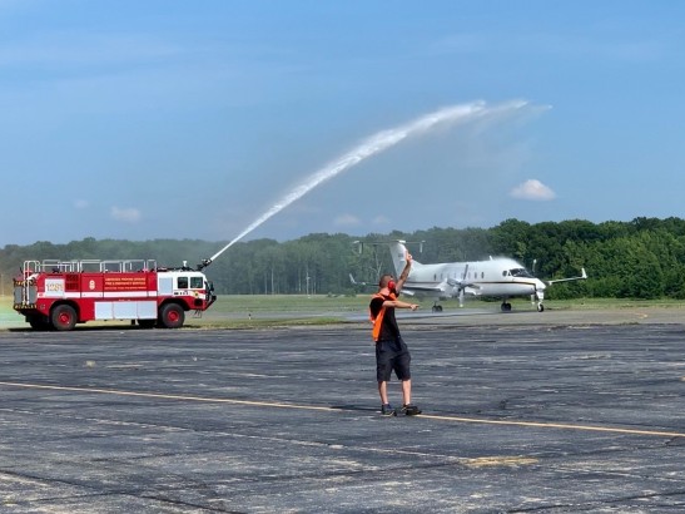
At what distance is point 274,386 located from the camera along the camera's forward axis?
85.3 ft

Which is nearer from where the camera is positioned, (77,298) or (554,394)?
(554,394)

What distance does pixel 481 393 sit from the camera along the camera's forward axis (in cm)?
2359

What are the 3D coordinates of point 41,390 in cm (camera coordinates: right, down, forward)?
(-616, 273, 2577)

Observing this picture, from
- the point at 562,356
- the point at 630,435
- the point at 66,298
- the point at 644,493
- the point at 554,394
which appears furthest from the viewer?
the point at 66,298

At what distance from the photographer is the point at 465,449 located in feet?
50.8

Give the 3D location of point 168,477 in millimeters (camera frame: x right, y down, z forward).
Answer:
(-1871, 2363, 13493)

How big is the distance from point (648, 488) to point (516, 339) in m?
33.0

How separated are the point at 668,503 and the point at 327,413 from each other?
31.5 feet

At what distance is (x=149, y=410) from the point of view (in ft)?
69.4

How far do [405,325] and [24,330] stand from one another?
19456mm

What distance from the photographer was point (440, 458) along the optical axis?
579 inches

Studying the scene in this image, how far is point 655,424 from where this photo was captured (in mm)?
17805

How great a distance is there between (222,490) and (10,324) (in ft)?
210

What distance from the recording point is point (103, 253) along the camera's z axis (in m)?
71.0

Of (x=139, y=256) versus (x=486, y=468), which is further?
(x=139, y=256)

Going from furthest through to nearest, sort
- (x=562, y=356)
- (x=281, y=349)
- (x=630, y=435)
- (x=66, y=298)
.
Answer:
(x=66, y=298), (x=281, y=349), (x=562, y=356), (x=630, y=435)

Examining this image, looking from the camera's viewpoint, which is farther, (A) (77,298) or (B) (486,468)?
(A) (77,298)

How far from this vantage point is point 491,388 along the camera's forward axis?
81.0ft

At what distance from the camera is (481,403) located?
71.0 ft

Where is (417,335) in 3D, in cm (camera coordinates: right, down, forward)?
(297, 309, 4940)

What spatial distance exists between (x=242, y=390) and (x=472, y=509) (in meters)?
14.2

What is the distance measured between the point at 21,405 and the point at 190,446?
7297 millimetres
